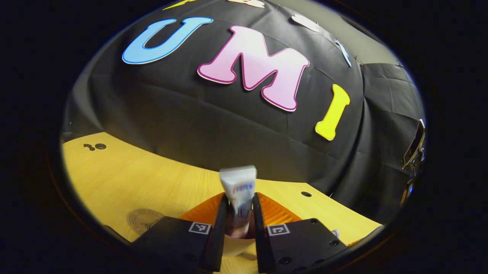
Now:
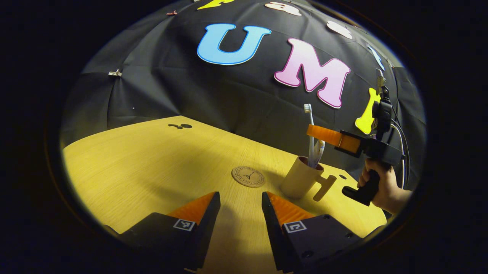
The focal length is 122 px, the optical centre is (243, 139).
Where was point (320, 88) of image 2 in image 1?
[265, 85]
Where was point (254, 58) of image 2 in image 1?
[178, 51]
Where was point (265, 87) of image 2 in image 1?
[184, 87]
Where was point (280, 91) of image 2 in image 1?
[206, 92]
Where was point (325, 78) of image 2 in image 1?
[274, 71]
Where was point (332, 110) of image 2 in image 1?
[283, 114]
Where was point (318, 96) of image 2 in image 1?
[262, 96]
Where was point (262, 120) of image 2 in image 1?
[183, 135]
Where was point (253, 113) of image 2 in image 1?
[171, 125]
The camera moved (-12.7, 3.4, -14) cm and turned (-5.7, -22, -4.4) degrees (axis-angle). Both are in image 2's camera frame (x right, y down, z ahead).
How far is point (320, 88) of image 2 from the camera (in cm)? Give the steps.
In image 1: (265, 85)
Lens distortion: too large to triangulate
Estimated depth ~ 41.5 cm
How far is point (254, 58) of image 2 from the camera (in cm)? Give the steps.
In image 1: (178, 51)
Lens distortion: too large to triangulate
Estimated depth ~ 40.3 cm
